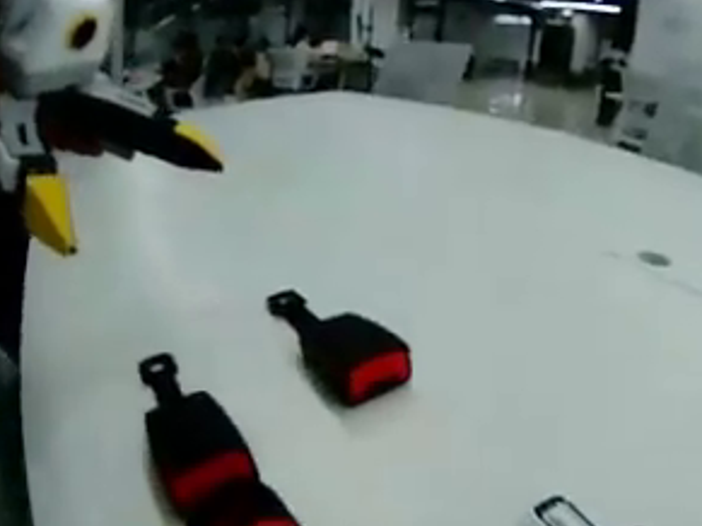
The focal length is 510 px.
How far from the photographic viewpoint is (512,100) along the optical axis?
5271mm

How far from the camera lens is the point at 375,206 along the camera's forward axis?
2.151 feet

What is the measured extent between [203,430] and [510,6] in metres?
6.61

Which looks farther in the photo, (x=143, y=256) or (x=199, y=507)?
(x=143, y=256)

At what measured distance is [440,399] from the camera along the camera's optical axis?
0.31 metres

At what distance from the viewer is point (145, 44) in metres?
5.73

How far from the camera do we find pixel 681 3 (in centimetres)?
376.4

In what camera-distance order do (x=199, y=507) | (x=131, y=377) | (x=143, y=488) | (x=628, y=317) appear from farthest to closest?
(x=628, y=317)
(x=131, y=377)
(x=143, y=488)
(x=199, y=507)

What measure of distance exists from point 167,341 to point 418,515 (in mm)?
242

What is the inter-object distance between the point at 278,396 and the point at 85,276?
311 mm

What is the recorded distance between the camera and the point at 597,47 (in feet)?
17.00

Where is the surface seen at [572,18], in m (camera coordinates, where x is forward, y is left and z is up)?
(5.310, -2.492, 3.091)

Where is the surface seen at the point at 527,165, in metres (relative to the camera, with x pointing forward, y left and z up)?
(0.885, -0.314, 0.185)

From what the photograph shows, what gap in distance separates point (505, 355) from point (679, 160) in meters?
1.11

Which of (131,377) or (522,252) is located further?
(522,252)

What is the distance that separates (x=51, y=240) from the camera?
0.24 metres

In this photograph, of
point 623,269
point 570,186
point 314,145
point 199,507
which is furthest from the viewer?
point 314,145

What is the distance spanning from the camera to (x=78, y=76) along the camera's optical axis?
30.1 centimetres

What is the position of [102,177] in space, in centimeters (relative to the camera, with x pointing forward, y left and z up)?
(89.0, 48.1, 17.2)

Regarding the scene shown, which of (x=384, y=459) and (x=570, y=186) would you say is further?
(x=570, y=186)

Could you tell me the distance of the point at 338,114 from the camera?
139.6 centimetres

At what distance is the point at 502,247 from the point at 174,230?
0.39m

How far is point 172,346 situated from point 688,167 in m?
1.26
